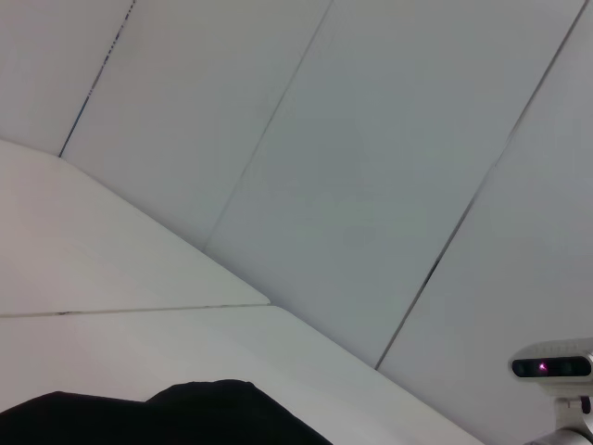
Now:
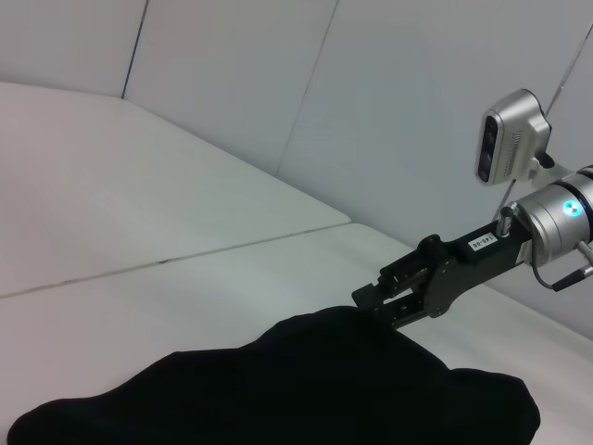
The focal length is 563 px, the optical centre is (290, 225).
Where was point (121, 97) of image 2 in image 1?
[59, 156]
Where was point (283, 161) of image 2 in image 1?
[211, 238]
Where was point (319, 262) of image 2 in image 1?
[227, 337]
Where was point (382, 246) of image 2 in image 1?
[294, 332]
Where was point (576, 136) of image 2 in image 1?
[481, 247]
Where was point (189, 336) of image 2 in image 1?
[69, 389]
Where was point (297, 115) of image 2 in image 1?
[230, 195]
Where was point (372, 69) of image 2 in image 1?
[305, 163]
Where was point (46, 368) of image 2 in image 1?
out of view
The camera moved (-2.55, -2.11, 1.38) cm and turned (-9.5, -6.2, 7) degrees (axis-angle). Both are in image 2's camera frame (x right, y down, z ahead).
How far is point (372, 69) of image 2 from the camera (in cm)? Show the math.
Match in image 1: (305, 163)
Lens distortion: small
Corrected for the turn = (305, 163) rotated by (9.5, 6.2, -7) degrees = (354, 60)
Disparity in x = 354 - 372 = -18 px
Pixels from centre = 354 - 290 = 64 px
Depth = (focal length · move right - pixels from centre · move ahead) / disparity = (563 · (-2.55) - 64 · 1.38) / (-18) = (-1435.65 - 88.32) / (-18) = -1523.97 / (-18) = 84.7 cm
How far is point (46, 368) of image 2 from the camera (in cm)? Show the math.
Match in image 1: out of view, so can't triangulate
Depth ≈ 34.8 cm
